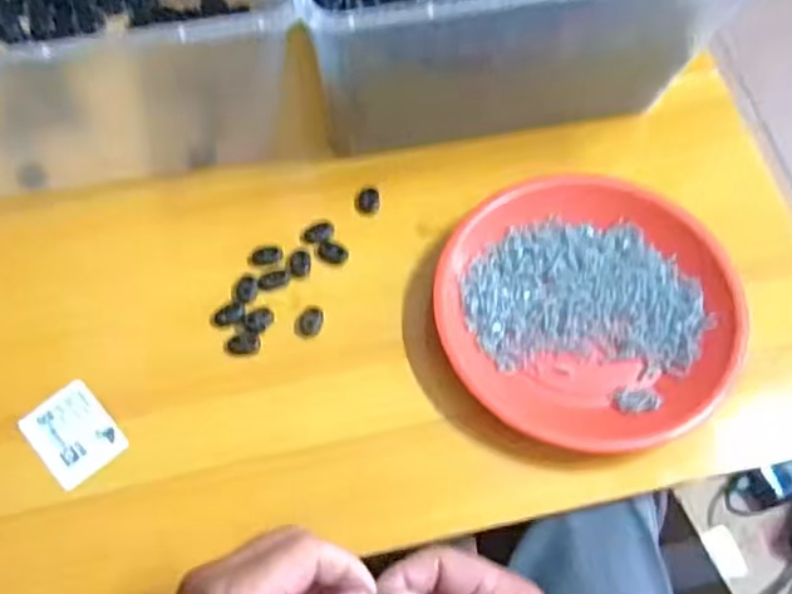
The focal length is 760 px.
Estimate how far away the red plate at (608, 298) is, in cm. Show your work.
Edges: (432, 318), (749, 321)
Physical span ~ 21.0 cm
Span in the image = sqrt((749 - 432)**2 + (321 - 318)**2) = 317 px
Depth = focal length * physical span / span in the image = 760 * 21.0 / 317 = 50.3 cm
